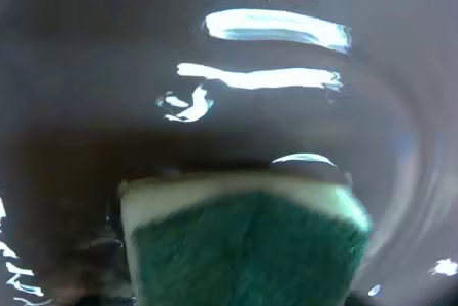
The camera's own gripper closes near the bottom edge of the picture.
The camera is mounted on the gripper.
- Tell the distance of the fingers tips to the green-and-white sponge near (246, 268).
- 0.7 in
